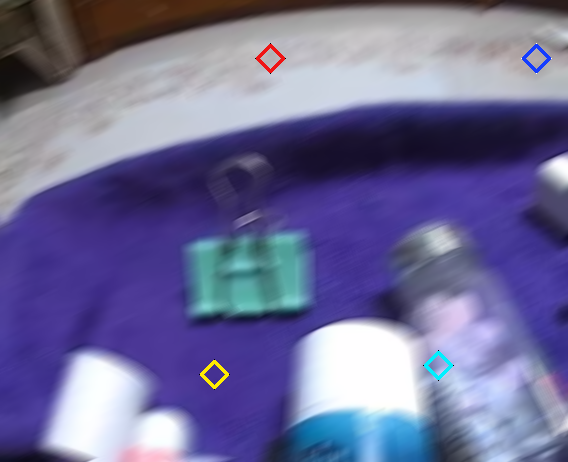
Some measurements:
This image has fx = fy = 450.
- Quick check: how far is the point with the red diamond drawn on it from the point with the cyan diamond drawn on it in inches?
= 11.9
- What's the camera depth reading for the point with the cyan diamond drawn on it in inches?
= 4.6
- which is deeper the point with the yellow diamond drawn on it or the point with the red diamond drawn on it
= point with the red diamond drawn on it
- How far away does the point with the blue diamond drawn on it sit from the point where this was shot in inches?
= 13.6
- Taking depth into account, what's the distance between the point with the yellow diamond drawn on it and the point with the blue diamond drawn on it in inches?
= 15.1
